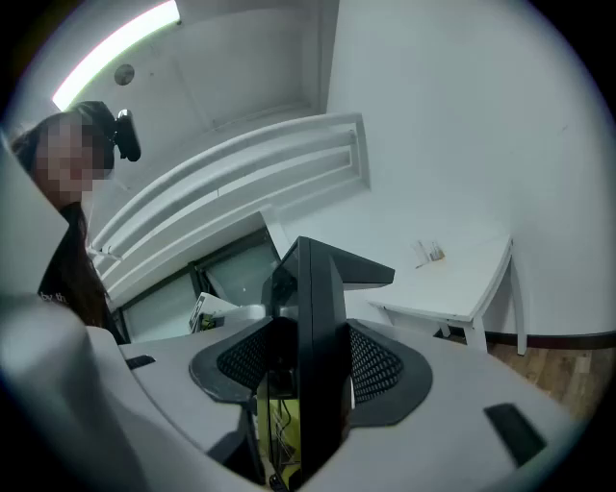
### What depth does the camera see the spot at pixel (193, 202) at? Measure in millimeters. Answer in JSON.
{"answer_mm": 916}

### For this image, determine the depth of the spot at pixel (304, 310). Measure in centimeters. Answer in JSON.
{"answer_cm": 9.4}

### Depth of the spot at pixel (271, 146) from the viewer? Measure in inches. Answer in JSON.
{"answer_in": 37.8}

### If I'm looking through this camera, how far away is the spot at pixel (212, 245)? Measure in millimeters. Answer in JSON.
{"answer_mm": 1221}

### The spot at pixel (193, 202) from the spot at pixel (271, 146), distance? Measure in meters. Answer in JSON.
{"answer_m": 0.729}

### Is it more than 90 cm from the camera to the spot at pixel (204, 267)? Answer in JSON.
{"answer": true}

